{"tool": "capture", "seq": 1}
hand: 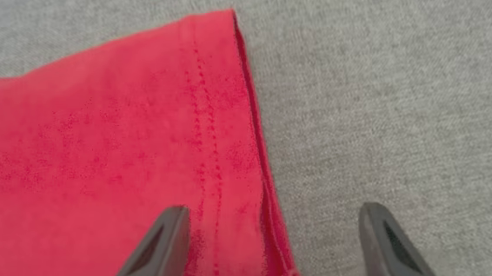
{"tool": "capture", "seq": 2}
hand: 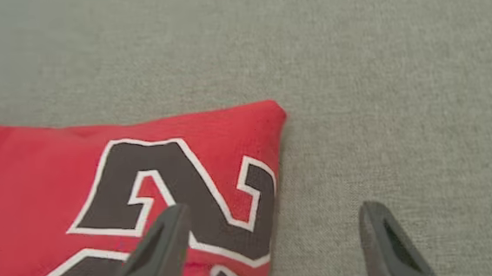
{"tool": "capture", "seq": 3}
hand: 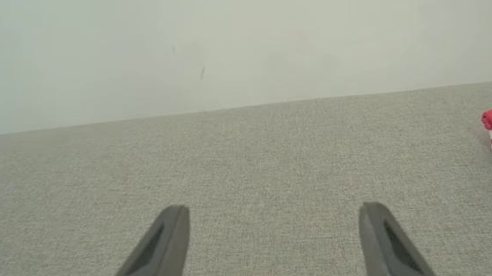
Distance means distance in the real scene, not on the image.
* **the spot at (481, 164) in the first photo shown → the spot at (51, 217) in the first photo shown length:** 135mm.
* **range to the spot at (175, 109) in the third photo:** 660mm.
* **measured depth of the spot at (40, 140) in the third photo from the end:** 148mm.
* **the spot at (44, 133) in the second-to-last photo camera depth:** 210mm.
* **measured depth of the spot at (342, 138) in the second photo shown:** 193mm.
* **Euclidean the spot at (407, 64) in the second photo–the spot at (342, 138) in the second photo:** 55mm.
